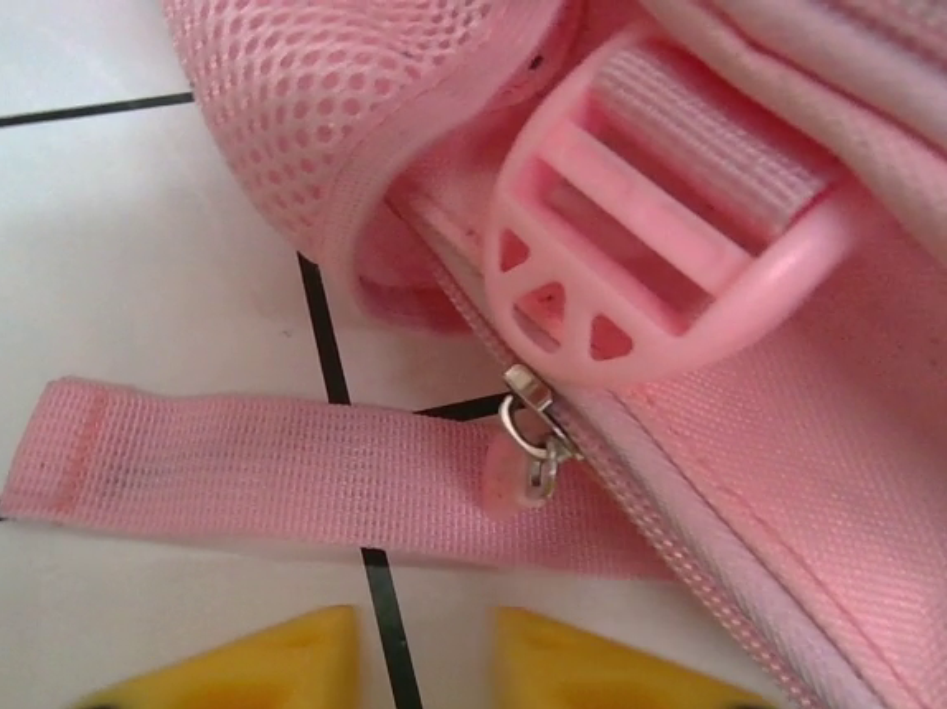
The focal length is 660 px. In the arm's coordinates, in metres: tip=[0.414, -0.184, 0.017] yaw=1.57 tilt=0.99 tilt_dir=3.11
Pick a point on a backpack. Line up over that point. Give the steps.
Backpack: pixel (815, 528)
Going straight down, the gripper lands at: (422, 647)
Gap right in the picture ~ 0.037 m
Gap up in the picture ~ 0.004 m
Picture right, in the arm's axes = (cos(yaw), sin(yaw)) = (cos(1.57), sin(1.57)) = (0.001, 1.000)
Picture up, in the arm's axes = (-sin(yaw), cos(yaw)) = (-1.000, 0.001)
Move = gap right * picture right + gap up * picture up = 0.037 * (0.001, 1.000) + 0.004 * (-1.000, 0.001) = (-0.004, 0.037) m
New position = tip + move = (0.414, -0.184) + (-0.004, 0.037) = (0.410, -0.147) m
Distance to move = sqrt((-0.004)**2 + 0.037**2) = 0.037 m
Lined up to begin with (within 0.02 m)? 0.037 >= 0.02, so no
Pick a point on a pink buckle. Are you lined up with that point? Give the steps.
Pink buckle: pixel (667, 248)
Going straight down, the gripper lands at: (422, 647)
Gap right in the picture ~ 0.021 m
Gap up in the picture ~ 0.027 m
Picture right, in the arm's axes = (cos(yaw), sin(yaw)) = (cos(1.57), sin(1.57)) = (0.001, 1.000)
Picture up, in the arm's axes = (-sin(yaw), cos(yaw)) = (-1.000, 0.001)
Move = gap right * picture right + gap up * picture up = 0.021 * (0.001, 1.000) + 0.027 * (-1.000, 0.001) = (-0.027, 0.021) m
New position = tip + move = (0.414, -0.184) + (-0.027, 0.021) = (0.387, -0.163) m
Distance to move = sqrt((-0.027)**2 + 0.021**2) = 0.034 m
Lined up (within 0.02 m)? 0.034 >= 0.02, so no
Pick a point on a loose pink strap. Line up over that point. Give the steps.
Loose pink strap: pixel (254, 462)
Going straight down, the gripper lands at: (422, 647)
Gap right in the picture ~ -0.029 m
Gap up in the picture ~ 0.030 m
Picture right, in the arm's axes = (cos(yaw), sin(yaw)) = (cos(1.57), sin(1.57)) = (0.001, 1.000)
Picture up, in the arm's axes = (-sin(yaw), cos(yaw)) = (-1.000, 0.001)
Move = gap right * picture right + gap up * picture up = -0.029 * (0.001, 1.000) + 0.030 * (-1.000, 0.001) = (-0.030, -0.029) m
New position = tip + move = (0.414, -0.184) + (-0.030, -0.029) = (0.384, -0.213) m
Distance to move = sqrt((-0.030)**2 + (-0.029)**2) = 0.042 m
Lined up to begin with (within 0.02 m)? 0.042 >= 0.02, so no
